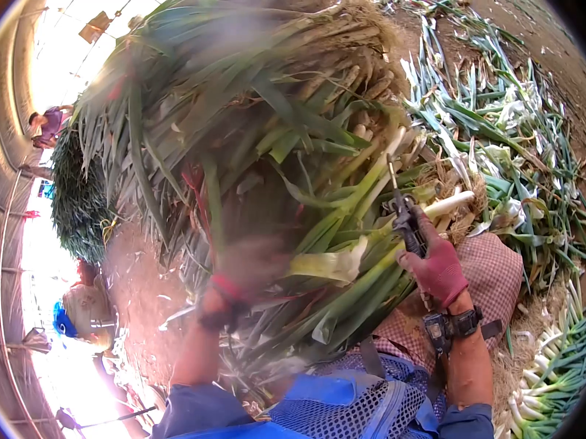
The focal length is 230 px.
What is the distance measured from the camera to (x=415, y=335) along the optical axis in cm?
34.8

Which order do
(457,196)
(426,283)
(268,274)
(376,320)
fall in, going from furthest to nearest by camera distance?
1. (376,320)
2. (457,196)
3. (268,274)
4. (426,283)

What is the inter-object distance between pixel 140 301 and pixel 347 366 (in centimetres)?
162.5

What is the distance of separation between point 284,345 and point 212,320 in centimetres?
21.3

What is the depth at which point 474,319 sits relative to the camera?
21.7 centimetres

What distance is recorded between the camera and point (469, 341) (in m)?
0.212

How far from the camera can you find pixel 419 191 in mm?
468

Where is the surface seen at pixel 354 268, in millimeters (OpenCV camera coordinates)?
(110, 86, 383)

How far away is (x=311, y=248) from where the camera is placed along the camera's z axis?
47.7cm

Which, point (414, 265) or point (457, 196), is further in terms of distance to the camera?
point (457, 196)

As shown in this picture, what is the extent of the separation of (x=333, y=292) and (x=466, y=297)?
11.45 inches

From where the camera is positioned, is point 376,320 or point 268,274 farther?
point 376,320

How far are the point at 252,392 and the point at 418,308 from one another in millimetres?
949

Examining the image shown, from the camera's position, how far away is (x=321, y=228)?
1.552 ft

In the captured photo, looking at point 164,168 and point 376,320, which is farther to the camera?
point 376,320

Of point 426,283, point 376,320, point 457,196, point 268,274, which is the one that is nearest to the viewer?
point 426,283

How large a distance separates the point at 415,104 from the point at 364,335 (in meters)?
0.837

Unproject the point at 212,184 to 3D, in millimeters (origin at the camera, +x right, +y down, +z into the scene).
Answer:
(-160, -70, 423)

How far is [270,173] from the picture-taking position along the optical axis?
0.462m

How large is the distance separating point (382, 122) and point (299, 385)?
2.031 ft

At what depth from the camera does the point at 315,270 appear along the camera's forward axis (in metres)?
0.385

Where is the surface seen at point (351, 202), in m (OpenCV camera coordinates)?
(0.127, -0.037, 0.476)

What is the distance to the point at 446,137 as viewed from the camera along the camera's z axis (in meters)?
0.490
